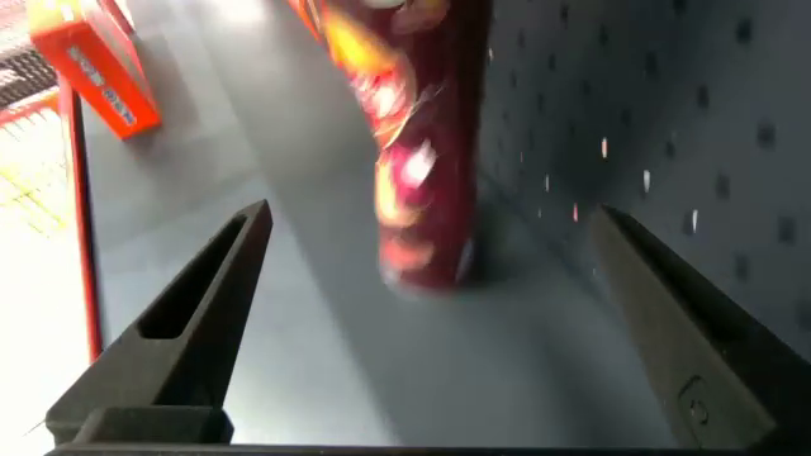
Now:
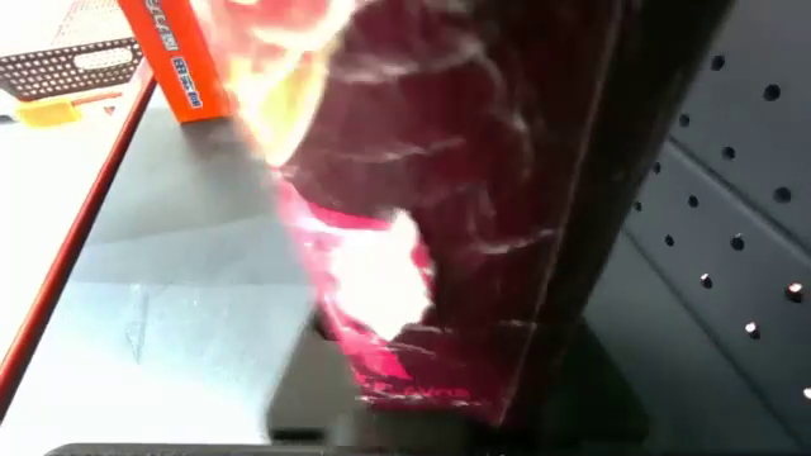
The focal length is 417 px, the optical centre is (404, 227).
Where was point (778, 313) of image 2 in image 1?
[527, 177]
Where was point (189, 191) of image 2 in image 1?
[156, 192]
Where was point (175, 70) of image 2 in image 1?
[107, 99]
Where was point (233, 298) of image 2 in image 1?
hidden
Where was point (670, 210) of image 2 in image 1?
hidden
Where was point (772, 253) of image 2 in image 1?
[517, 146]
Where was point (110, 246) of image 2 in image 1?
[116, 244]
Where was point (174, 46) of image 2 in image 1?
[102, 82]
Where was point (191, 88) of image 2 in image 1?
[124, 110]
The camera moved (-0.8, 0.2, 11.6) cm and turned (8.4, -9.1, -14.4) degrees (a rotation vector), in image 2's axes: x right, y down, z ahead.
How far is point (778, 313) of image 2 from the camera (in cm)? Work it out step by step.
In image 1: (527, 177)
Lens distortion: small
Corrected for the turn = (527, 177) rotated by (-8.4, 9.1, 14.4) degrees = (604, 279)
Shift in x = 604 - 778 = -174 px
Pixels from centre = 604 - 404 = 200 px
Depth = (focal length · move right - pixels from centre · move ahead) / shift = (417 · (-0.8) - 200 · 11.6) / (-174) = (-333.6 - 2320) / (-174) = -2653.6 / (-174) = 15.3 cm
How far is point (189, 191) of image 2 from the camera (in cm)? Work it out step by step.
In image 1: (156, 192)
Lens distortion: small
Corrected for the turn = (156, 192) rotated by (-8.4, 9.1, 14.4) degrees = (248, 205)
Shift in x = 248 - 189 = 59 px
Pixels from centre = 248 - 404 = -156 px
Depth = (focal length · move right - pixels from centre · move ahead) / shift = (417 · (-0.8) - (-156) · 11.6) / 59 = (-333.6 - (-1809.6)) / 59 = 1476 / 59 = 25.0 cm
